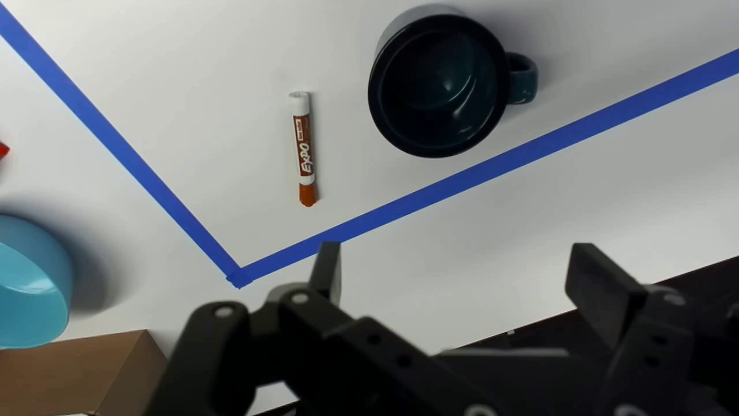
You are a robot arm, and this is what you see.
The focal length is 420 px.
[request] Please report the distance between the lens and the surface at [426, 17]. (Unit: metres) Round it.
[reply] Its depth is about 0.28 metres.
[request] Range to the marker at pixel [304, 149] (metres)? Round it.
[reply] 0.41 metres from the camera.
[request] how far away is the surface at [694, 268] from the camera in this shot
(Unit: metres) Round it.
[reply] 0.52 metres, roughly.
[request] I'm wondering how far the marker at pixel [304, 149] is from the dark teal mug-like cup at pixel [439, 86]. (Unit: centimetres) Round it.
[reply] 14 centimetres
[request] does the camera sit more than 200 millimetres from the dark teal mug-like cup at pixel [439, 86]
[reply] Yes
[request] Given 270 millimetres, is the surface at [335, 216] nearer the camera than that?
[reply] No
